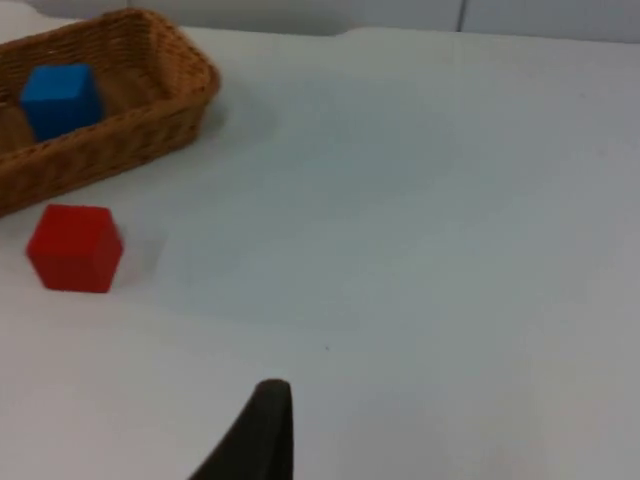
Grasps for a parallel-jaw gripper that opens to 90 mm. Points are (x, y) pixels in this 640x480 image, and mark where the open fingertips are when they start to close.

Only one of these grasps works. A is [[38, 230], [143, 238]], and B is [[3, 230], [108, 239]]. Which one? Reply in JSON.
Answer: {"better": "A", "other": "finger_hits_object"}

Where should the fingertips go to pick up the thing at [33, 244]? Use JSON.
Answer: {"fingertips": [[22, 266], [136, 244]]}

